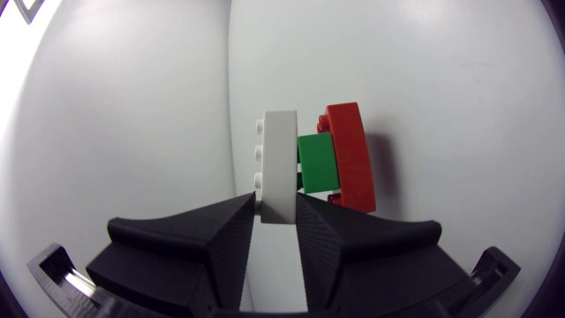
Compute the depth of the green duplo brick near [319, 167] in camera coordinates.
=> about 11.7 cm
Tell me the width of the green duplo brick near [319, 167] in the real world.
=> about 2.1 cm
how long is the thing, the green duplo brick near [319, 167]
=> about 3.5 cm
